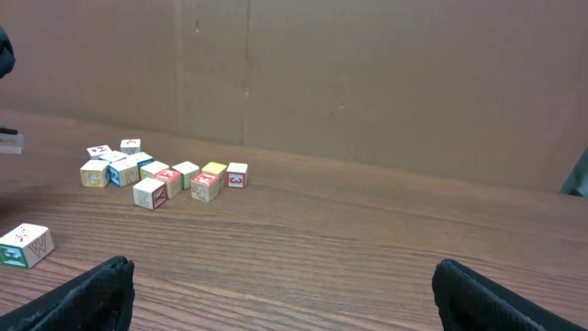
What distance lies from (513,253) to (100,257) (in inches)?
20.47

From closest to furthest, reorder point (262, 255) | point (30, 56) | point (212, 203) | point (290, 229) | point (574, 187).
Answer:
point (262, 255)
point (290, 229)
point (212, 203)
point (574, 187)
point (30, 56)

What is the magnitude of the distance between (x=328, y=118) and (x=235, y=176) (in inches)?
9.14

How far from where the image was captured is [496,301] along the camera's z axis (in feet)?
0.233

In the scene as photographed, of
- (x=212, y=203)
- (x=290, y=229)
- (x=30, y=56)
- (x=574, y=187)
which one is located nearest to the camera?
(x=290, y=229)

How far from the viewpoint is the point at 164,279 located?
0.999ft

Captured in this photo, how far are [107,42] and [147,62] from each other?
89 mm

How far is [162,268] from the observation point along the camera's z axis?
1.046 ft

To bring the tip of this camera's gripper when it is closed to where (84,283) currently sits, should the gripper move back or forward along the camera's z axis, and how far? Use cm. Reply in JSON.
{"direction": "back", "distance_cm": 2.3}

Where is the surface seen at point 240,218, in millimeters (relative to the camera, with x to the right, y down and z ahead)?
(-70, 75, 411)

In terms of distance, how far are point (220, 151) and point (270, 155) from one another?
0.103 meters

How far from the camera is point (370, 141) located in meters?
0.604

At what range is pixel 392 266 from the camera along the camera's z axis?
35.9 centimetres

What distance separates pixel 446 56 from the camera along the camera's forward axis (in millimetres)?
521

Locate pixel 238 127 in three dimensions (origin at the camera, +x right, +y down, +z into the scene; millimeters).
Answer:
(-111, -78, 629)

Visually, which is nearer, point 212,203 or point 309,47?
point 212,203

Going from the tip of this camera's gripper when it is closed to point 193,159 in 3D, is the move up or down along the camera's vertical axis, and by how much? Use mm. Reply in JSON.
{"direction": "up", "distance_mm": 44}

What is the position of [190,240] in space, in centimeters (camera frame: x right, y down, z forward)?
(-12.2, 9.3, 36.1)

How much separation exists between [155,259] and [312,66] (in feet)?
1.361

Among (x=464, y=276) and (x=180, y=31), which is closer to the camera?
(x=464, y=276)

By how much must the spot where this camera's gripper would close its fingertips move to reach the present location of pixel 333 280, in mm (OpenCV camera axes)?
(46, 94, 233)

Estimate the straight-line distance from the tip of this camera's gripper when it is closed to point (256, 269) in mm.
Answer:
252

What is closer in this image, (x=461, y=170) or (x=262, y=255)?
(x=262, y=255)

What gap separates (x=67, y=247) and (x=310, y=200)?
315 millimetres

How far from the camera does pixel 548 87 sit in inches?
20.49

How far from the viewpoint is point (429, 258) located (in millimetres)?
377

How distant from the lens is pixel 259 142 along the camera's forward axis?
0.638m
